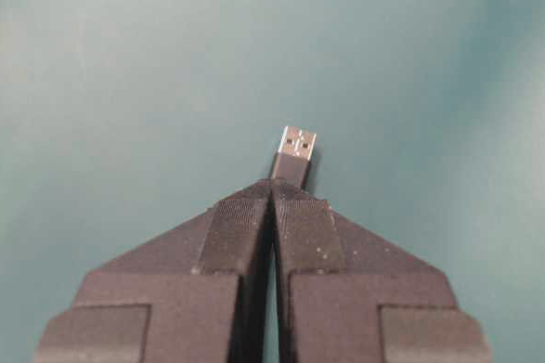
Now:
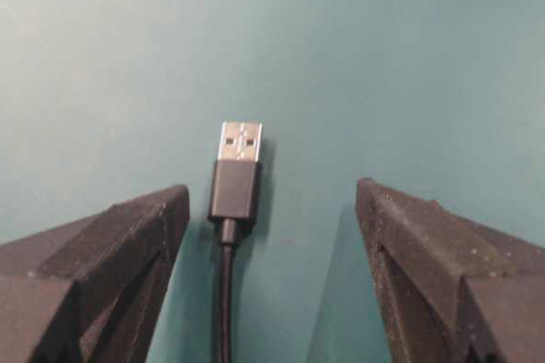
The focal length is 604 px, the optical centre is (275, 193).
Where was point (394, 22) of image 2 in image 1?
[442, 102]
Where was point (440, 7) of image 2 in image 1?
[479, 99]
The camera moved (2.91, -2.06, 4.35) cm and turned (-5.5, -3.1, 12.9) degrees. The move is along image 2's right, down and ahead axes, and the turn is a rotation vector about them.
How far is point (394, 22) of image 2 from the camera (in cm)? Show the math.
In image 1: (442, 102)
Lens distortion: small
With the camera's turn undone = (442, 102) rotated by (5.5, 3.1, -12.9) degrees = (449, 0)
Disparity in x = 449 - 394 = 55 px
Pixels from centre = 449 - 275 = 174 px
Depth = (focal length * move right - pixels from centre * move ahead) / disparity = (604 * 2.91 - 174 * 4.35) / 55 = (1757.64 - 756.9) / 55 = 1000.74 / 55 = 18.2 cm
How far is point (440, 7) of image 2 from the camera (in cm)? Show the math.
In image 1: (479, 99)
Lens distortion: small
With the camera's turn undone = (479, 99) rotated by (5.5, 3.1, -12.9) degrees = (487, -13)
Disparity in x = 487 - 440 = 47 px
Pixels from centre = 487 - 275 = 212 px
Depth = (focal length * move right - pixels from centre * move ahead) / disparity = (604 * 2.91 - 212 * 4.35) / 47 = (1757.64 - 922.2) / 47 = 835.44 / 47 = 17.8 cm
